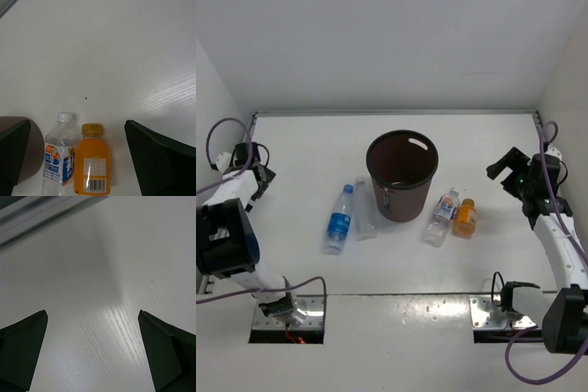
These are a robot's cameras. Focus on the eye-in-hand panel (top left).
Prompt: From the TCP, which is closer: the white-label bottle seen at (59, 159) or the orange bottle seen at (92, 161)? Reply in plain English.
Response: Between the white-label bottle seen at (59, 159) and the orange bottle seen at (92, 161), the closer to the fingers is the orange bottle.

